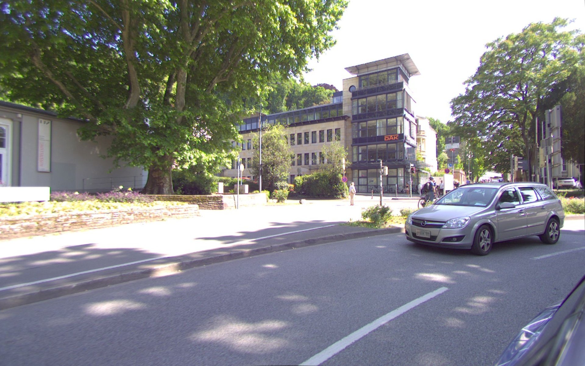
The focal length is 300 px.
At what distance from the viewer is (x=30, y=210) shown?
8.37 meters

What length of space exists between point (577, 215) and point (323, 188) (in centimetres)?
2161

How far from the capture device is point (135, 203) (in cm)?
1091

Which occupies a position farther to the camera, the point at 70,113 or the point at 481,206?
the point at 70,113

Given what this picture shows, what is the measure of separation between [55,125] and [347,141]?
35.6m

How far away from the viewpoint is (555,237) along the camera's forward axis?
7.35 metres

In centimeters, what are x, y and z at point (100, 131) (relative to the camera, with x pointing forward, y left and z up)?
(2056, 1282, 311)

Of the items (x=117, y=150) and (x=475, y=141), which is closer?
(x=117, y=150)

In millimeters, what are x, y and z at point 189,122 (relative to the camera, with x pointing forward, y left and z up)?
(19317, 6353, 3495)

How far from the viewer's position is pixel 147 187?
2104 cm

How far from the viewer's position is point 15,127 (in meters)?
17.4

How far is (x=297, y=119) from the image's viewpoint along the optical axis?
5544 centimetres

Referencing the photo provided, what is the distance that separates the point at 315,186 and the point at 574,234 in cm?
2485

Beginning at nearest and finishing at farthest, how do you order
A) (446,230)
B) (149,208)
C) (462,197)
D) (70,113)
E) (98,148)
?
(446,230) < (462,197) < (149,208) < (70,113) < (98,148)

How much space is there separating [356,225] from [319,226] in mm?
1156

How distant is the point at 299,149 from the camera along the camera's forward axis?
4958 cm

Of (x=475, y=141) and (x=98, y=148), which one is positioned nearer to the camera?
(x=98, y=148)

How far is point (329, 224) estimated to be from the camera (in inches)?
382

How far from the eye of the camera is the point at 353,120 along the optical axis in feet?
143

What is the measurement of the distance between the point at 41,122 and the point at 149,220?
44.2ft

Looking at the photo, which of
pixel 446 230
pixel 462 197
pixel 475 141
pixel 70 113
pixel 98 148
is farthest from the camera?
pixel 475 141

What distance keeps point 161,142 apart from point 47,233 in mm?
10558

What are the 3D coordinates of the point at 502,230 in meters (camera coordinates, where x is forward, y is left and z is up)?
(6.49, -4.59, -1.05)
